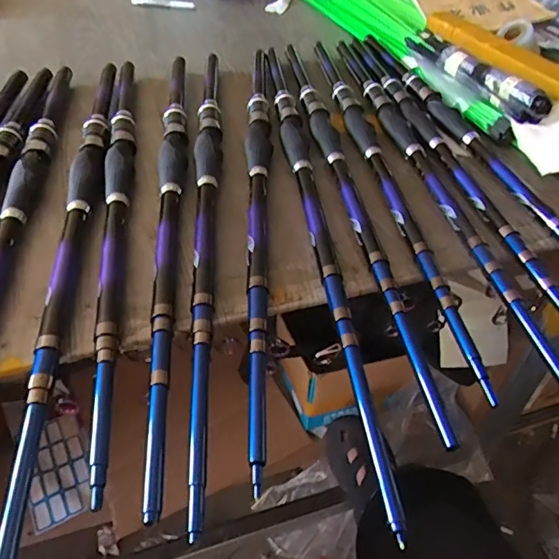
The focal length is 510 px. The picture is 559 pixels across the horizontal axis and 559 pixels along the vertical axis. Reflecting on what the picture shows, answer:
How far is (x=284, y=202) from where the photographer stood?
53.2 centimetres

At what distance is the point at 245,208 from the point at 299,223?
5.8cm

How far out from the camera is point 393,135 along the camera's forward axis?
0.630 m

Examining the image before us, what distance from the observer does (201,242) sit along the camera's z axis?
18.37 inches

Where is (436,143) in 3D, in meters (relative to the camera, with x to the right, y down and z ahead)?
(0.188, -0.163, 0.602)

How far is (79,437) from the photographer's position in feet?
3.421

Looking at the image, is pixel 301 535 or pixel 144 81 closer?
pixel 144 81

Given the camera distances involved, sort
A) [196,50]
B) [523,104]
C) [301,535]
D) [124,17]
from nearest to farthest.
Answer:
[523,104] → [196,50] → [124,17] → [301,535]

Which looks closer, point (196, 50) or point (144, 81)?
point (144, 81)

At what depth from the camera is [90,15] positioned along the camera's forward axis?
0.938m

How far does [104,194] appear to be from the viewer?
514 millimetres

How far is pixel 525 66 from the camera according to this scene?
672mm

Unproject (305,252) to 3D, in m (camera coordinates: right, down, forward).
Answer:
(0.025, -0.026, 0.478)

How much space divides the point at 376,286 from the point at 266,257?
0.343ft

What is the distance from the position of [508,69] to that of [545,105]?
14.8 centimetres

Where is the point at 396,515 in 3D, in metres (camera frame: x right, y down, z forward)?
(0.069, 0.140, 0.296)

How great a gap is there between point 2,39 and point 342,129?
625mm

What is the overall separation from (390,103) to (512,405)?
594 millimetres

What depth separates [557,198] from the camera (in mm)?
574

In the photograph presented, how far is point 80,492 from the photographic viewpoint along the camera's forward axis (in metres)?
0.960

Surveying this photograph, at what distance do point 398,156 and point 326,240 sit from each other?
201 millimetres

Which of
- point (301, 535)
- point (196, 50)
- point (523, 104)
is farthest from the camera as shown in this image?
point (301, 535)

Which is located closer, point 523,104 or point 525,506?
point 523,104
